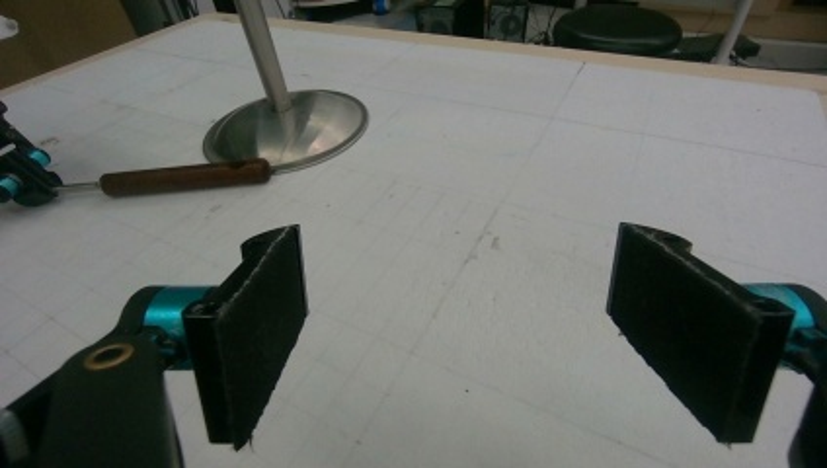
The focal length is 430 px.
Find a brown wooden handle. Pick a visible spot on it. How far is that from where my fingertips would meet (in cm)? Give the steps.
Where the fingertips would meet: at (446, 258), depth ≈ 11.2 cm
Brown wooden handle: at (201, 176), depth ≈ 31.5 cm
Forward = object depth − fingertip depth = 31.5 − 11.2 = 20.3 cm
Right of the fingertips ≈ -16.6 cm
Down from the fingertips ≈ -4.9 cm
Straight-line distance = √(forward² + right² + down²) = √(20.3² + (-16.6)² + (-4.9)²) = 26.7 cm
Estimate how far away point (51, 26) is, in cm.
150.1
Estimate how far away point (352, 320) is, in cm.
22.4
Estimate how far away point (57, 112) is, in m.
0.454
